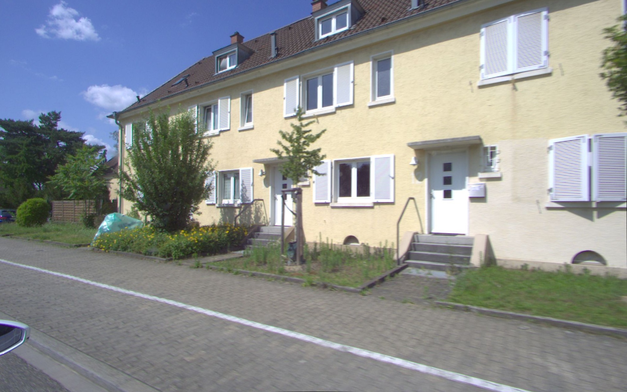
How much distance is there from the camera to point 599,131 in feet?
22.1

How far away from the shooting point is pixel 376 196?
9.42 m

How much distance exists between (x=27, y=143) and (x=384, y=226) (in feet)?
165

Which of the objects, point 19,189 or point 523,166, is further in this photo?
point 19,189

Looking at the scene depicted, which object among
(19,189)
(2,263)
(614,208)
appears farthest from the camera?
(19,189)

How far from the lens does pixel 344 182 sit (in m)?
12.0

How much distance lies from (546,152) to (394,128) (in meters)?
3.66

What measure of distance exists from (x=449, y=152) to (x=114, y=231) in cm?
1142

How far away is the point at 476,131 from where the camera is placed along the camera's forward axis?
8.03 meters

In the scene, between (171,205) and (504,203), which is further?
(171,205)

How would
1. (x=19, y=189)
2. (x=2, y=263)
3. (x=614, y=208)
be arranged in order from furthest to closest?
(x=19, y=189), (x=2, y=263), (x=614, y=208)

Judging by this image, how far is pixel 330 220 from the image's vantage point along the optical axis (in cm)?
1034

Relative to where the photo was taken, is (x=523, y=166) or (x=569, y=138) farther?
(x=523, y=166)

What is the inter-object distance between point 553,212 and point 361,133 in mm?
5191

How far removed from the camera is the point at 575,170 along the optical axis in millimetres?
6775

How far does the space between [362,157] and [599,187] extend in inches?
216

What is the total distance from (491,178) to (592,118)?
220 centimetres

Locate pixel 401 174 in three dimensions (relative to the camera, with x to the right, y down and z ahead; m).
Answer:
(2.47, -0.74, 9.09)

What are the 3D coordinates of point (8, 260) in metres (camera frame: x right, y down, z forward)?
(-8.48, 1.55, 8.89)

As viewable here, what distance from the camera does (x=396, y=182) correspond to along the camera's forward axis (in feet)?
30.0

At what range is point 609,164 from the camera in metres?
6.50

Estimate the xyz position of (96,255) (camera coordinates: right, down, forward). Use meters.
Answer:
(-6.59, 1.55, 9.74)

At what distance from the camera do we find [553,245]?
712cm
